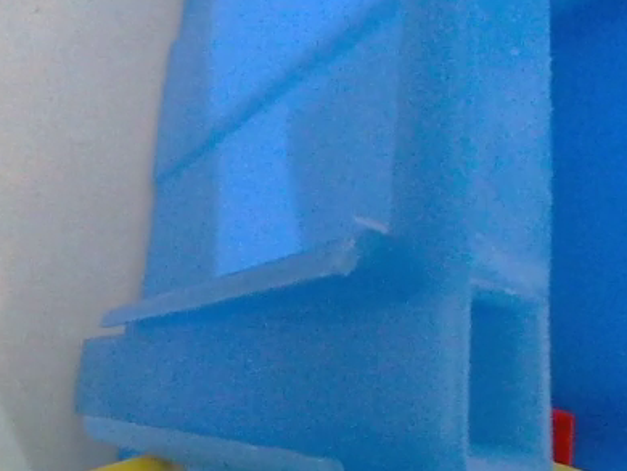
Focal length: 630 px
sensor-to-surface at (176,380) distance ... 8.9cm
sensor-to-surface at (479,352) distance ... 5.7cm
sensor-to-surface at (52,327) distance ... 13.6cm
